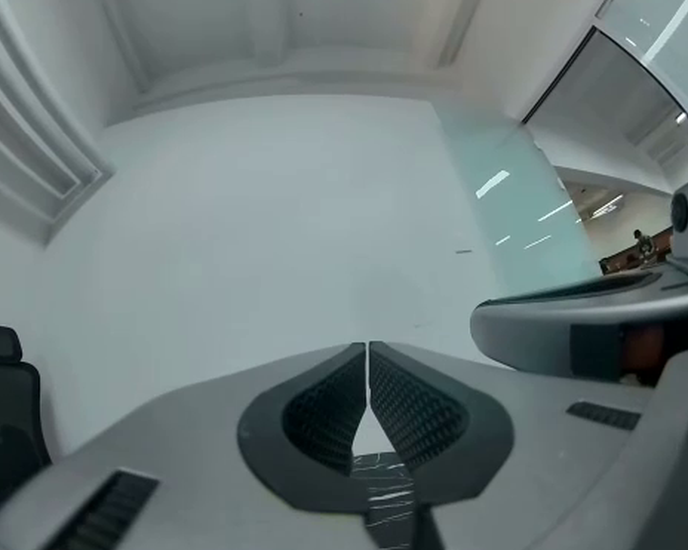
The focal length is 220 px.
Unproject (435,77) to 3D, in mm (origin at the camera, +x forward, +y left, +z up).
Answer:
(1508, -843, 1845)

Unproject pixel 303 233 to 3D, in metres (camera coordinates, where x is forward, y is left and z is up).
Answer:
(0.895, 0.167, 0.166)

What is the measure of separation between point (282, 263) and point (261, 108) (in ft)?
3.251

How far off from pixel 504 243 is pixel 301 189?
987mm

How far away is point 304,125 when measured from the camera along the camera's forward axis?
1053mm

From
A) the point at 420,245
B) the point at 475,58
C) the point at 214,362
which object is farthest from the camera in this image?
the point at 475,58

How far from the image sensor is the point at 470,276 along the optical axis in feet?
2.885

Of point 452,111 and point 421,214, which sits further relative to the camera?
point 452,111

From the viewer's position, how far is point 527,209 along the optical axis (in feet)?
3.083

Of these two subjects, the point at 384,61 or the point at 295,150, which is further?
the point at 384,61

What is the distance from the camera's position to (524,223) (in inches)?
36.25

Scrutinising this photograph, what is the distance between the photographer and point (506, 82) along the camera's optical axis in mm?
1110

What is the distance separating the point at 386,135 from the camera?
3.480ft

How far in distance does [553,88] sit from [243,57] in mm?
2589

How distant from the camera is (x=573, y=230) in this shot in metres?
0.903

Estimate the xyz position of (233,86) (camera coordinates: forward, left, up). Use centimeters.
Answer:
(130.7, 91.9, 143.4)

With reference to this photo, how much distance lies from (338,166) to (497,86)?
1677 millimetres

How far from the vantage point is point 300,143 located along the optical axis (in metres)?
1.018

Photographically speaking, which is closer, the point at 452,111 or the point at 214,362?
the point at 214,362

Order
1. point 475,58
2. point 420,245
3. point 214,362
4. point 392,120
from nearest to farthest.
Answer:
point 214,362
point 420,245
point 392,120
point 475,58

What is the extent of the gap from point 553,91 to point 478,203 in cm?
117.6

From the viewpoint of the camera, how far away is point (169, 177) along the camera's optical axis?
93.1cm

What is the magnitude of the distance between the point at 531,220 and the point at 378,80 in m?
1.675
